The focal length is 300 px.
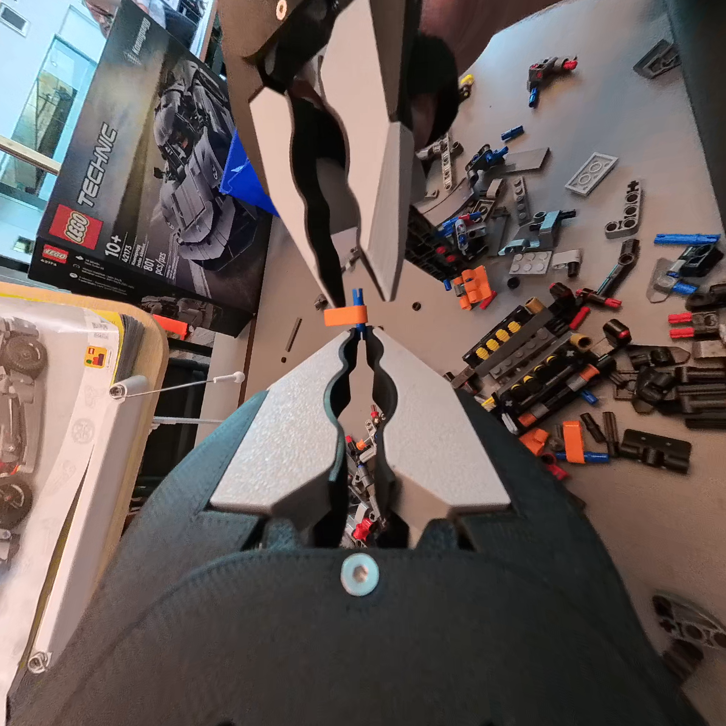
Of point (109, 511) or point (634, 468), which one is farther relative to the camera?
point (109, 511)

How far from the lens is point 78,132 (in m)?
0.368

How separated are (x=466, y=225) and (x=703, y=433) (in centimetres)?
19.3

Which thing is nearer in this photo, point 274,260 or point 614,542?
point 614,542

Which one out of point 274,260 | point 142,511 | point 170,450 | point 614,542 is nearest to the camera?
point 142,511

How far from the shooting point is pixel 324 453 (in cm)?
7.4

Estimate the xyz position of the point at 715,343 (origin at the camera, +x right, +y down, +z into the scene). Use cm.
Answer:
(16.4, -0.9, 14.1)

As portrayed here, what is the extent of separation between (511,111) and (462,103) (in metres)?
0.065

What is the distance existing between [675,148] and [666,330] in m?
0.108

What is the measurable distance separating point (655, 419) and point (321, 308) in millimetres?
320

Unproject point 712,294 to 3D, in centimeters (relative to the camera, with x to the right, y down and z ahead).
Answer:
(16.5, -3.2, 14.4)

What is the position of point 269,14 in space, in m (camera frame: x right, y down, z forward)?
(-0.036, -0.135, 0.118)

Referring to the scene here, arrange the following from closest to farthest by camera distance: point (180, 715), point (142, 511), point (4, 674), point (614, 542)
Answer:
point (180, 715), point (142, 511), point (614, 542), point (4, 674)

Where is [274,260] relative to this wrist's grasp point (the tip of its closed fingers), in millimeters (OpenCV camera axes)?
(-150, -158, 362)

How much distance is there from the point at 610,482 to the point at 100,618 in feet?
0.684

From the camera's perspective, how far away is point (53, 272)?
368 millimetres

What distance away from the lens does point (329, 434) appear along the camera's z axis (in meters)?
0.079

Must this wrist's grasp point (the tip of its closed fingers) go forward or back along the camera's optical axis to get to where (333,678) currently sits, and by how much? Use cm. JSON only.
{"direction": "back", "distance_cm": 11.2}

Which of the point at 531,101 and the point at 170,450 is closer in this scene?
the point at 531,101

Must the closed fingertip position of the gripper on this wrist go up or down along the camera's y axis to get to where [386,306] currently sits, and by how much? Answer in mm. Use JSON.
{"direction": "up", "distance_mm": 42}

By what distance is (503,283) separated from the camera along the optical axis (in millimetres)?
227

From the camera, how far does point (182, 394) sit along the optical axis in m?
1.208

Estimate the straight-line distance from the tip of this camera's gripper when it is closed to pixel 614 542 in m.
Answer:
0.167

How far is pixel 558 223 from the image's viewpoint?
203 mm

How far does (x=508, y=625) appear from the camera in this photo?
0.144 ft

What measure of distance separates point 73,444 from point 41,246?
0.856ft

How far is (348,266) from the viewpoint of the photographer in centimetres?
35.2
